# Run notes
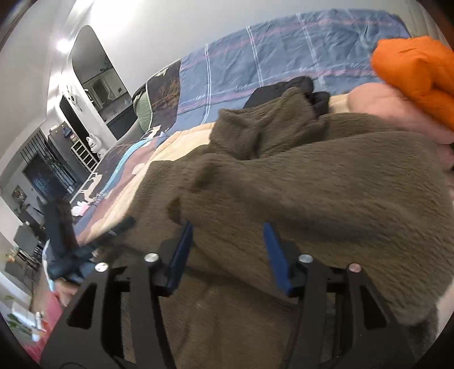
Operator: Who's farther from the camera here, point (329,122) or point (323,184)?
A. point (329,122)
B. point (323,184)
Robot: A
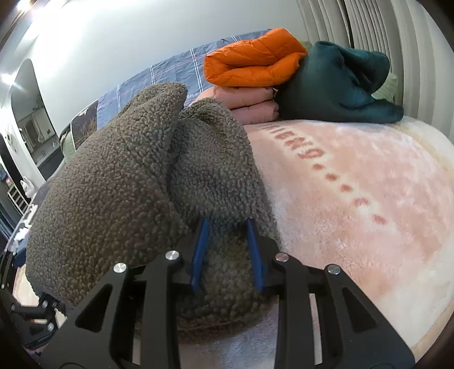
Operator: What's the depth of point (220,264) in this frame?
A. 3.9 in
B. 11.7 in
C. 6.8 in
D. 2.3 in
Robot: A
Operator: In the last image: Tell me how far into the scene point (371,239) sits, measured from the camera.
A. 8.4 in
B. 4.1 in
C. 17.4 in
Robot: B
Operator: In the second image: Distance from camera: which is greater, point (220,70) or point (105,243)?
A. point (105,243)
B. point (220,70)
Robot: B
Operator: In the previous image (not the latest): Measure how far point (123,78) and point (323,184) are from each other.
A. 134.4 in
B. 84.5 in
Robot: B
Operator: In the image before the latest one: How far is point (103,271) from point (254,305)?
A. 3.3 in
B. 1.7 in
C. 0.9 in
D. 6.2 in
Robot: D
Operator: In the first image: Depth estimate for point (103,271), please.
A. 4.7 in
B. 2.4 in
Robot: B
